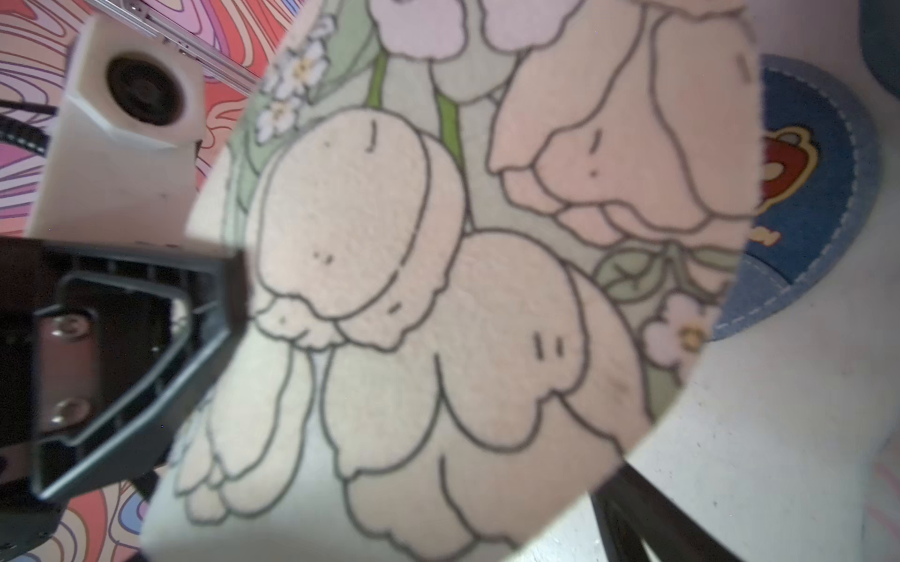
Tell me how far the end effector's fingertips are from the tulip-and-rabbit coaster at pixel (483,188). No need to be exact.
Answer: ~8 cm
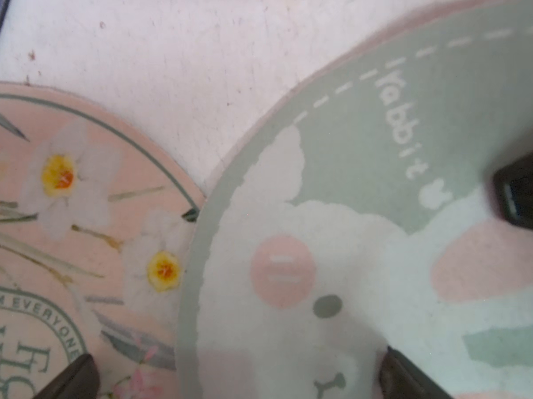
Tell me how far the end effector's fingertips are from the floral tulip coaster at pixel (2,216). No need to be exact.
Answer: ~9 cm
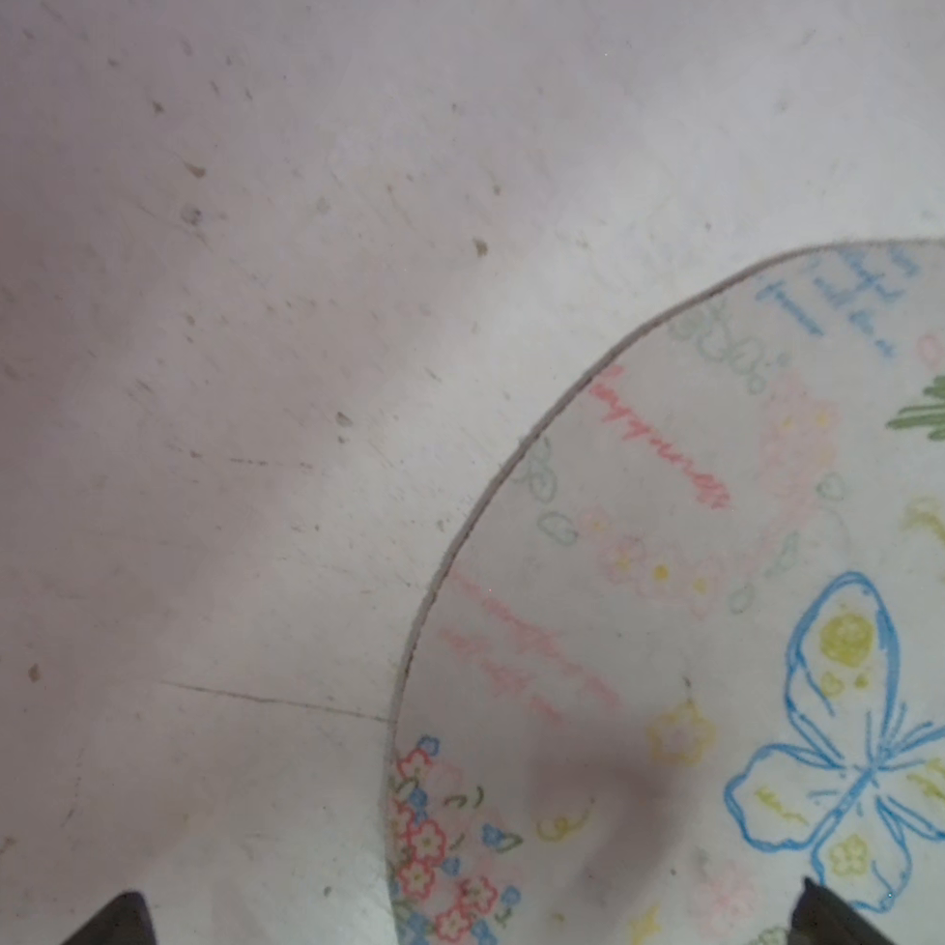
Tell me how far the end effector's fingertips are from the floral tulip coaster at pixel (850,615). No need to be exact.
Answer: ~8 cm
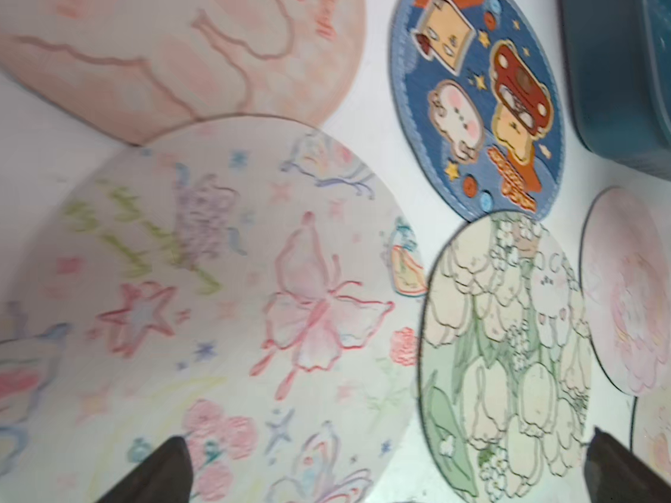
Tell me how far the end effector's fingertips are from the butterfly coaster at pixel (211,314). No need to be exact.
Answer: ~10 cm
